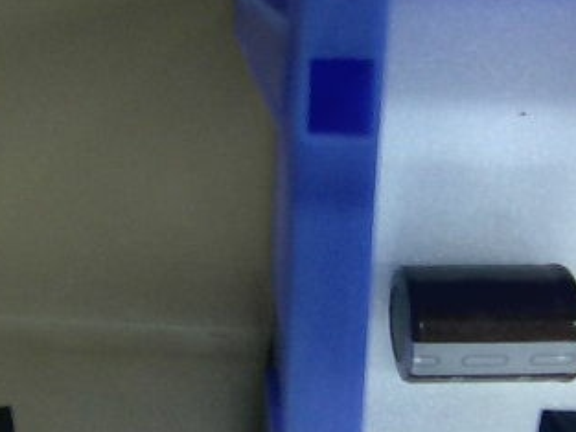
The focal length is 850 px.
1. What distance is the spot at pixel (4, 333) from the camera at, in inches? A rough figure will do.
10in.
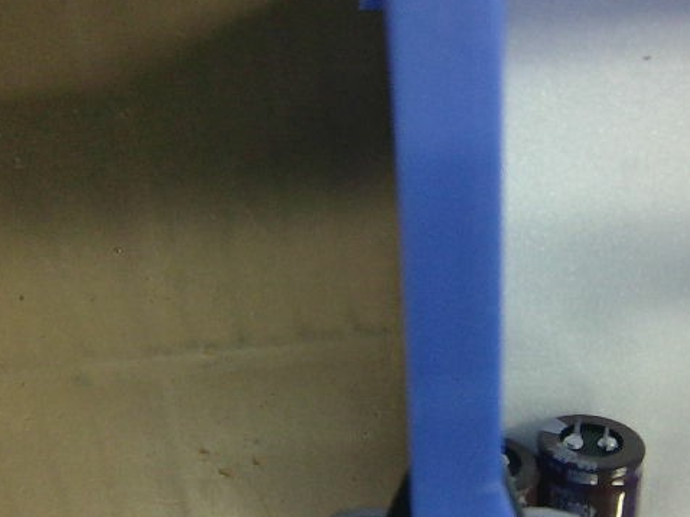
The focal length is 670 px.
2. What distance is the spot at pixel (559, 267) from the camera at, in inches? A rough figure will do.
9in.
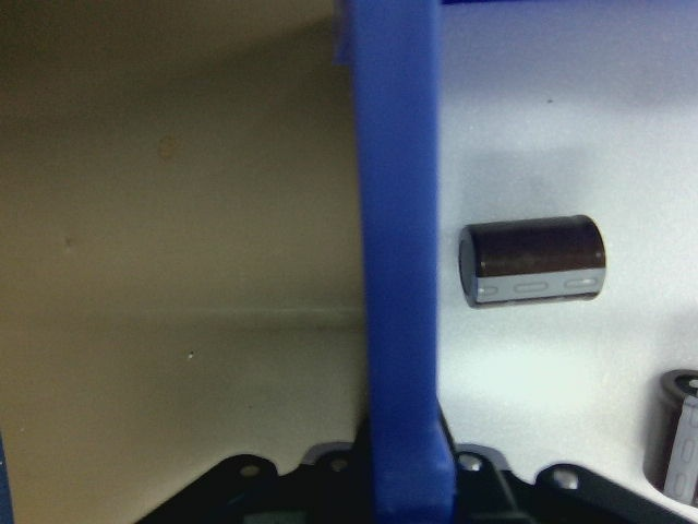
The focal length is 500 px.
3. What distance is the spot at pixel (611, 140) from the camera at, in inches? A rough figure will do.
8in.
